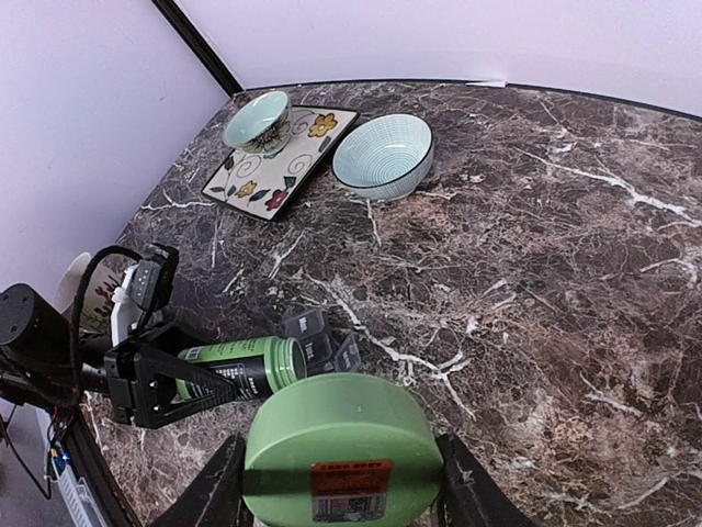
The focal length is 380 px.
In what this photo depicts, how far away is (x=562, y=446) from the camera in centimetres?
21.7

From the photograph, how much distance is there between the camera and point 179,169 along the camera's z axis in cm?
72.1

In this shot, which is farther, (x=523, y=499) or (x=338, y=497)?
(x=523, y=499)

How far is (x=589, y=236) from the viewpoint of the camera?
0.937 ft

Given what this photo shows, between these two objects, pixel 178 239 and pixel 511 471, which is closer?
pixel 511 471

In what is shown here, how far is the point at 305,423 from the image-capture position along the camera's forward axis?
0.073 m

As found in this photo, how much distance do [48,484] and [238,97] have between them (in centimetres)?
86.9

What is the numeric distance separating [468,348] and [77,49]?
85.7cm

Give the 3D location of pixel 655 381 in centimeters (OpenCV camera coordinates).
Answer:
(23.5, 8.7, 20.3)

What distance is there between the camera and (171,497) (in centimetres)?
33.0

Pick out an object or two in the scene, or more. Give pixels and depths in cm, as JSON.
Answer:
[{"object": "lid", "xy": [340, 424], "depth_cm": 7.1}]

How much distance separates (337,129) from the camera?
0.512 meters

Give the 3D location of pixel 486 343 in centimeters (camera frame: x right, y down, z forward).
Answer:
(11.8, 6.4, 28.6)

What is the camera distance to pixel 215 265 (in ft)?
1.619

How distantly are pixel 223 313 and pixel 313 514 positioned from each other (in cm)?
38.6

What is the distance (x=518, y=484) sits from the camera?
218mm

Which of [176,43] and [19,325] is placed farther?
[176,43]

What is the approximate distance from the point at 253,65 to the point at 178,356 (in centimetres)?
68.9
